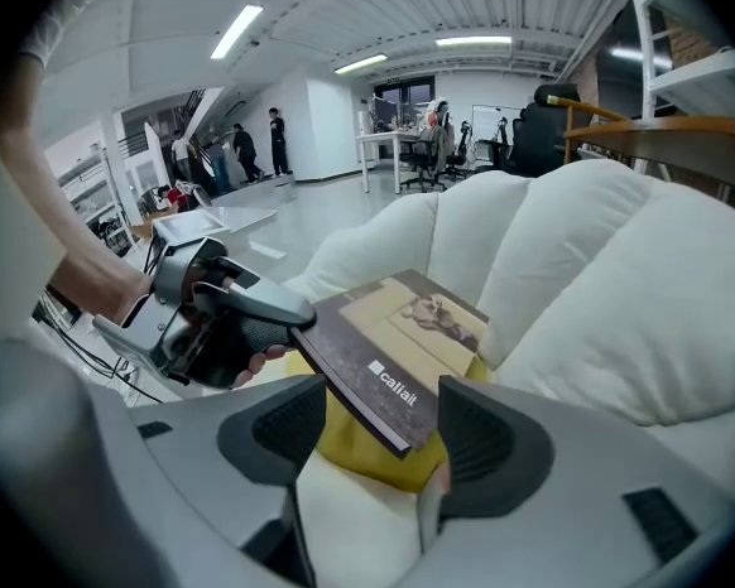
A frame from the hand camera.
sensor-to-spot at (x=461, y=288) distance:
370 millimetres
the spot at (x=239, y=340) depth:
170 millimetres
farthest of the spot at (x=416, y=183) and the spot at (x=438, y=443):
The spot at (x=416, y=183)
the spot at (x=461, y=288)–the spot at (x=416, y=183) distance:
2769 millimetres
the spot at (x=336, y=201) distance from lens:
2272 millimetres
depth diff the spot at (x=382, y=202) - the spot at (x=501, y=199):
1673 millimetres
